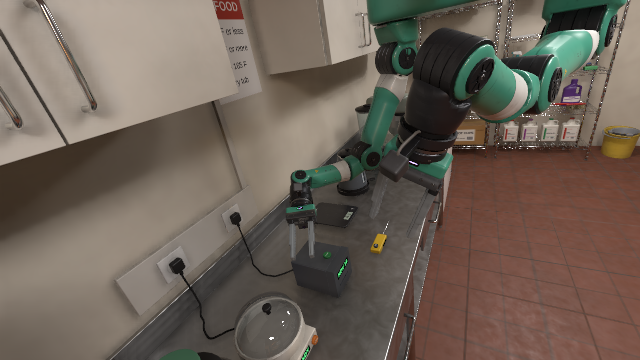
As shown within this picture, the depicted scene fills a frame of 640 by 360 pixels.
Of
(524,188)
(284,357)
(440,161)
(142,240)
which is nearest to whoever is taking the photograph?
(440,161)

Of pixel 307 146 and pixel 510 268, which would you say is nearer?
pixel 307 146

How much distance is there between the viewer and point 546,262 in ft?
6.339

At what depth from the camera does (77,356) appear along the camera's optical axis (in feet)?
2.183

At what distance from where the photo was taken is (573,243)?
2043mm

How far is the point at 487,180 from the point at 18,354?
139.38 inches

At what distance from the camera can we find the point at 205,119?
94.0cm

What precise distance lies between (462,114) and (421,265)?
1.710 m

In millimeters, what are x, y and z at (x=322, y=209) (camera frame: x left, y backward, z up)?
(-12, -1336, -145)

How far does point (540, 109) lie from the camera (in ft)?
1.343

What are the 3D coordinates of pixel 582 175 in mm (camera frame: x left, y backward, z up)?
(-2722, -2814, 47)

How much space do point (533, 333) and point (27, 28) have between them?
7.298 feet

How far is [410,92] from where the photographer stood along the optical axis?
307 mm

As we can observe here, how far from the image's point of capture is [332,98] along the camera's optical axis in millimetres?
1766

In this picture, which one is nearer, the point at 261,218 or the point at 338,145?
the point at 261,218

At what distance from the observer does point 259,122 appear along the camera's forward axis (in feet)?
3.864

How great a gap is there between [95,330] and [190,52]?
0.730 meters

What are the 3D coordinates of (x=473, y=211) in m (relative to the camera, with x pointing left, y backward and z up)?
(-1.464, -2.589, -0.300)

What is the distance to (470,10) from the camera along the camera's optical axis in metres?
3.289

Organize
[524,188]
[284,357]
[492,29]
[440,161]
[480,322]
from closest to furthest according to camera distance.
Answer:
[440,161] → [284,357] → [480,322] → [524,188] → [492,29]

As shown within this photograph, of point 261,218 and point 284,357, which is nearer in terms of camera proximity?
point 284,357

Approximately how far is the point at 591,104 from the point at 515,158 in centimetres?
90.1

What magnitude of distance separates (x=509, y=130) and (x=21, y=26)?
4.152m
